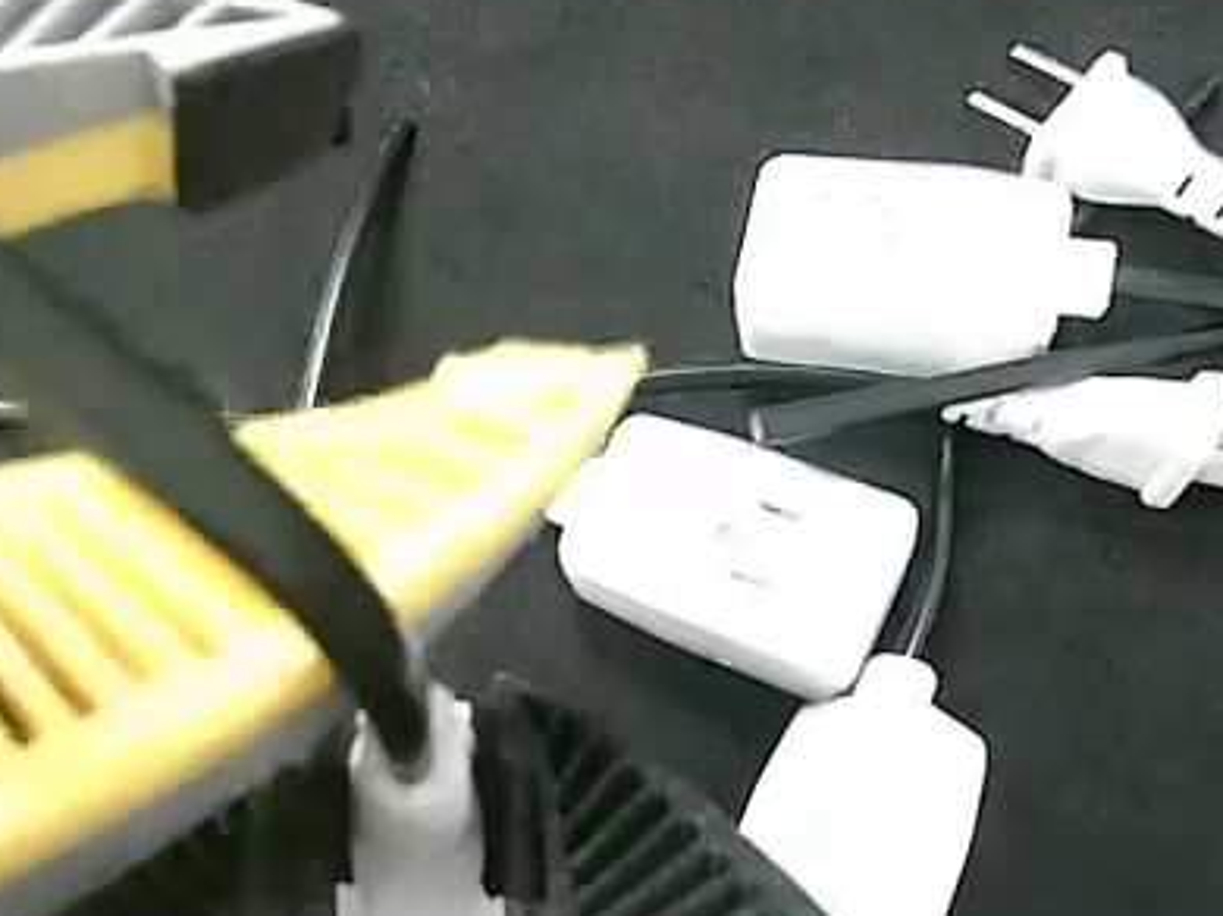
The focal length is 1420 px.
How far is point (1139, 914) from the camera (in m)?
0.21
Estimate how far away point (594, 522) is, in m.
0.22
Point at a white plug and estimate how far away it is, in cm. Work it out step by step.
Location: (1146, 434)
Edge pixels: (1130, 378), (1137, 491)
Span in pixels = √((1137 - 1130)² + (491 - 378)²) = 113 px
Real span ≈ 1.8 cm
Depth = focal length · real span / span in pixels = 1420 · 1.8 / 113 = 22.6 cm
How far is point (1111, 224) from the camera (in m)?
0.25
